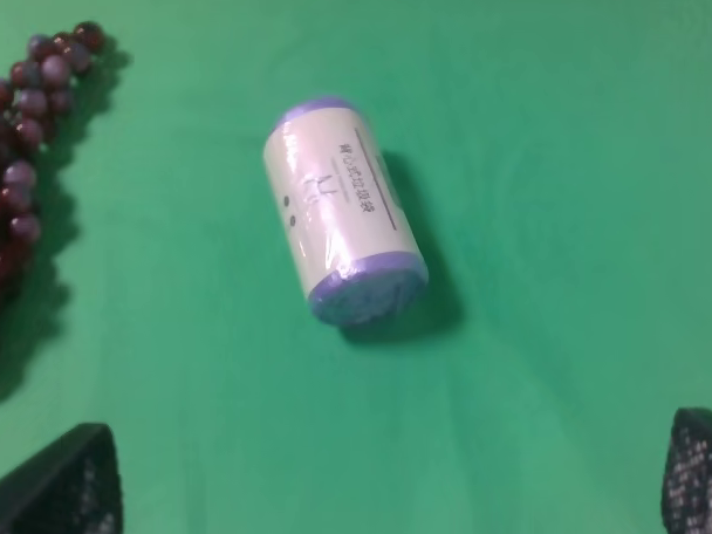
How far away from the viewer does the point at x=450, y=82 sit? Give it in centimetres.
46.0 centimetres
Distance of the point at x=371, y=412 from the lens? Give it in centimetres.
36.0 centimetres
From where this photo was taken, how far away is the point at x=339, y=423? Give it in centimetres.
35.8 centimetres
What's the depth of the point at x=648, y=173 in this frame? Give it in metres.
0.417 metres
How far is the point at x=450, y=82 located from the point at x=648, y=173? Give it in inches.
5.3 inches
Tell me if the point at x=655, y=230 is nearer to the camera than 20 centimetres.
No
